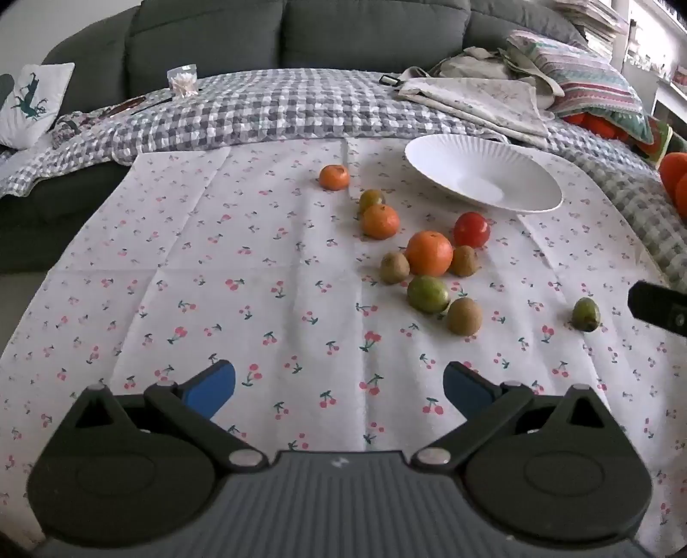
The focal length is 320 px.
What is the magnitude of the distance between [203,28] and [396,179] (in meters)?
0.962

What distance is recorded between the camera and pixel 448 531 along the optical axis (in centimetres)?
3.9

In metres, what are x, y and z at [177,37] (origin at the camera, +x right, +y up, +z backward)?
(-0.560, 0.866, -0.740)

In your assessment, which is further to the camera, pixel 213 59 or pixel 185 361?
pixel 213 59

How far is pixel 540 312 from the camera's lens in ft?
0.808

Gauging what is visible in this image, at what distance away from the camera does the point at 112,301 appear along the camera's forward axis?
0.855 feet

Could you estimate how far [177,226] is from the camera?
0.340 m

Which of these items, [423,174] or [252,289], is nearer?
[252,289]

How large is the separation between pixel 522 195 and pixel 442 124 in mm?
214

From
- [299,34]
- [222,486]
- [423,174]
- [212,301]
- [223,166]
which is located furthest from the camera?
[299,34]

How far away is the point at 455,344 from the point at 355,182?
0.824 feet

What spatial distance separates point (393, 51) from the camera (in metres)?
0.772

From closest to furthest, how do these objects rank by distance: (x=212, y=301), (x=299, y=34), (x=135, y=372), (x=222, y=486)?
(x=222, y=486)
(x=135, y=372)
(x=212, y=301)
(x=299, y=34)

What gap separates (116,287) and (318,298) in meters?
0.214

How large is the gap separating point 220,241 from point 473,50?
35.72 inches

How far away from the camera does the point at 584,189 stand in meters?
0.381

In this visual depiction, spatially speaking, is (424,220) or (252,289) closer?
(252,289)

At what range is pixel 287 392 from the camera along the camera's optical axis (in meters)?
0.206

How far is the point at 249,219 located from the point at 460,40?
0.966 meters

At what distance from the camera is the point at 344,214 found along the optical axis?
345 mm

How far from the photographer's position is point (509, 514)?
39 millimetres

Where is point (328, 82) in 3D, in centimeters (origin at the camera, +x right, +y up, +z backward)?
(-2.6, 47.1, -62.3)

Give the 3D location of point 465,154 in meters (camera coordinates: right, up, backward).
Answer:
(0.189, 0.201, -0.425)
